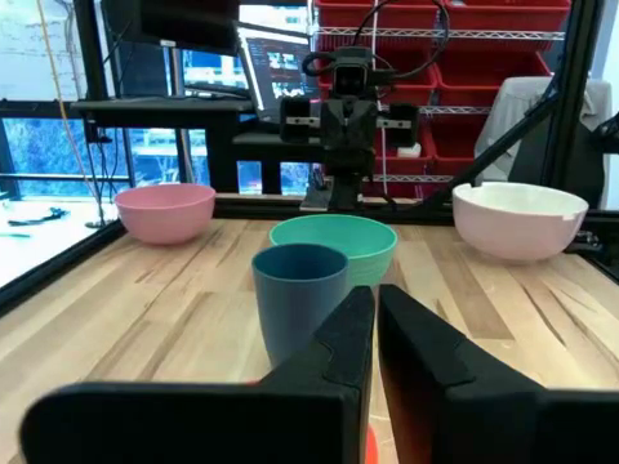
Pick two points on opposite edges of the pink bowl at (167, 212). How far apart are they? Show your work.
Real span: about 12.7 cm
Opposite edges: (120, 214), (212, 214)
Span in pixels = 212 - 120 = 92 px
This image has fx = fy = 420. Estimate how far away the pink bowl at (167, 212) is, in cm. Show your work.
Depth = focal length * real span / span in pixels = 420 * 12.7 / 92 = 58.0 cm
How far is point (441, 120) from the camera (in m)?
2.177
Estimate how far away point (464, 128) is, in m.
2.180
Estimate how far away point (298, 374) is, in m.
0.062
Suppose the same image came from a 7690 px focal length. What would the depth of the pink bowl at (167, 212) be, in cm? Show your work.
Depth = focal length * real span / span in pixels = 7690 * 12.7 / 92 = 1061.6 cm
